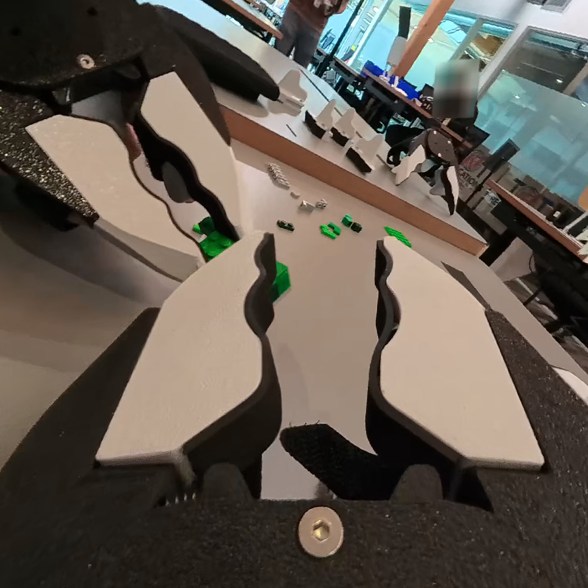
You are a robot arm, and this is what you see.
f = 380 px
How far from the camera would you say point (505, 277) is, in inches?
92.3 inches.

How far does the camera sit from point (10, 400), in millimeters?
145 millimeters.

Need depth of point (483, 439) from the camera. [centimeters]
6.4 centimeters.

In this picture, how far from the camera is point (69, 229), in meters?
0.217 meters.

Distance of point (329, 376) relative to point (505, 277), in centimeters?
250.8 centimeters.

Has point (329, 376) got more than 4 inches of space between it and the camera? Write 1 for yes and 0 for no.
1

